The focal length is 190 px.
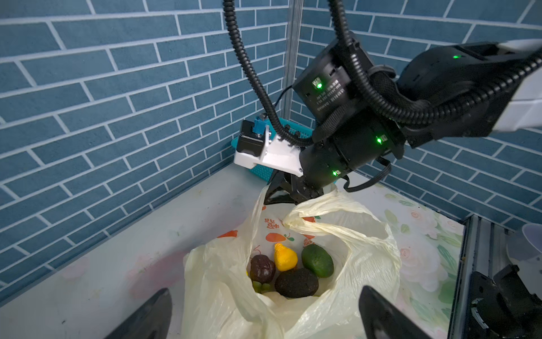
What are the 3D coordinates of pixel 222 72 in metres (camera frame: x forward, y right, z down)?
(0.580, -0.128, -0.316)

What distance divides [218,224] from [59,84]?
0.42 metres

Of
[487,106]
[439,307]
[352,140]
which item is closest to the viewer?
[487,106]

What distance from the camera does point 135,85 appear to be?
428 mm

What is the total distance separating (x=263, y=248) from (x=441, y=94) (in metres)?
0.44

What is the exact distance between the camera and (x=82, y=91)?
0.37 meters

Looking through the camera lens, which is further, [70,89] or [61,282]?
[61,282]

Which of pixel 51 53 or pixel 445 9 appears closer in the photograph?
pixel 51 53

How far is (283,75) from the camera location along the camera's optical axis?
803mm

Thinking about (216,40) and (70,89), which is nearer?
(70,89)

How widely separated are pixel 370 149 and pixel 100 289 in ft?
1.94

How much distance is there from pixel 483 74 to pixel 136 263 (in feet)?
2.09

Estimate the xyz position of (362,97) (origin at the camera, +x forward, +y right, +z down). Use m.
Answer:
(0.179, 0.092, -0.076)

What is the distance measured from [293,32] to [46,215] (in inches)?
34.44

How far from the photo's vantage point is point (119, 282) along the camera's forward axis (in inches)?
17.22

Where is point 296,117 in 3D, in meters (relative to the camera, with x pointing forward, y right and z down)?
(0.876, 0.149, -0.285)

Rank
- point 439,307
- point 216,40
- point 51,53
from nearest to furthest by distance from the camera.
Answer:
1. point 51,53
2. point 439,307
3. point 216,40

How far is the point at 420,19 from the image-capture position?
1.625 feet

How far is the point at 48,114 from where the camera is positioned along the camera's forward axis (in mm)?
351

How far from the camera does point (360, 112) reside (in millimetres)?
203

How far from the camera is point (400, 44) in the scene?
0.54 metres

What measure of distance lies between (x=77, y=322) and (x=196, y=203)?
0.34m

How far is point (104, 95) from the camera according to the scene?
1.301 feet
